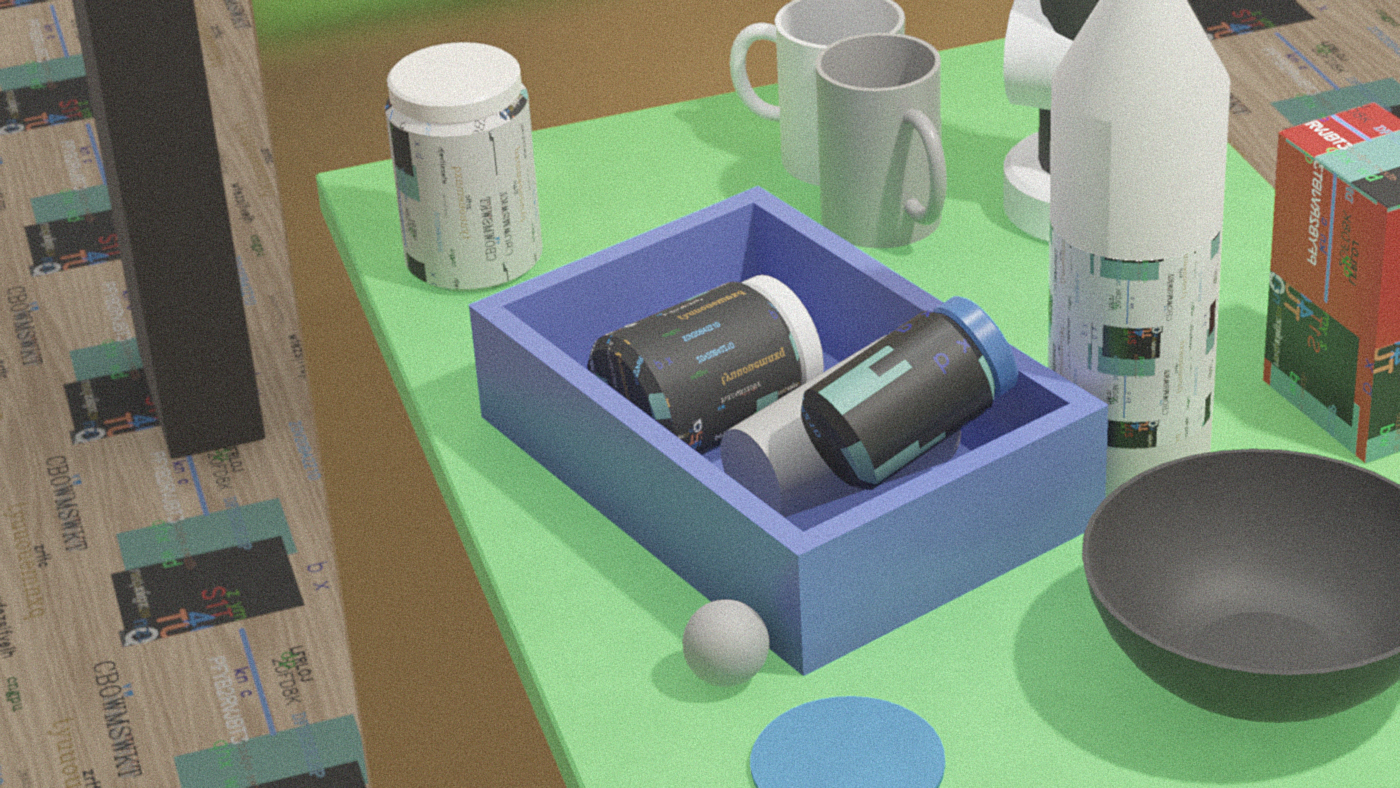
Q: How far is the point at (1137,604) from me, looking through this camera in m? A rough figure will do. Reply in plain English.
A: That's 1.5 m.
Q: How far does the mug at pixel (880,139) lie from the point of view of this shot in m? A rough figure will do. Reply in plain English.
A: Its depth is about 1.8 m.
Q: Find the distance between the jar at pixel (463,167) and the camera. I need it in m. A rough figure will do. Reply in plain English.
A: About 1.7 m.
